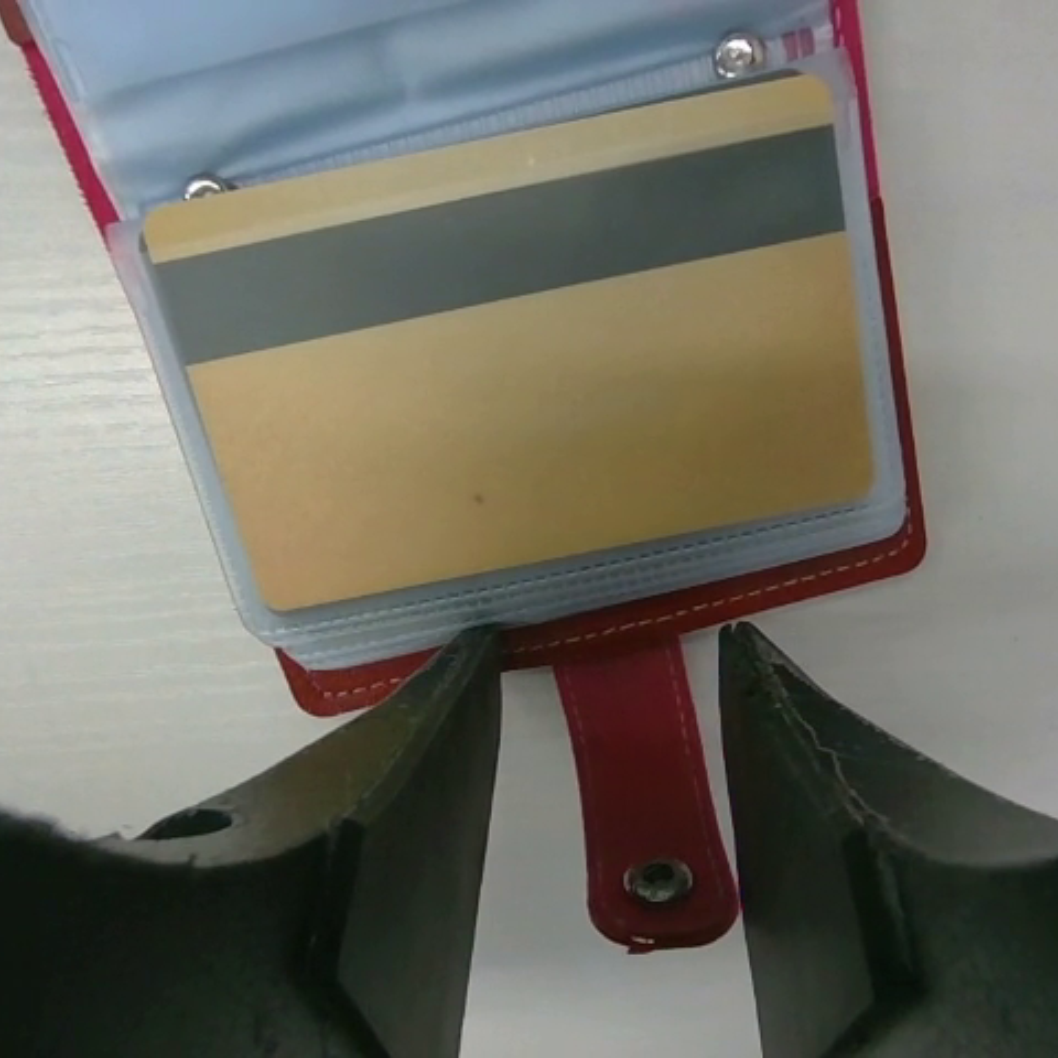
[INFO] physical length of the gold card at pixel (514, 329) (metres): 0.084
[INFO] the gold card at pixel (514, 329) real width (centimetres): 5.3
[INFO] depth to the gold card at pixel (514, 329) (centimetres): 12.0
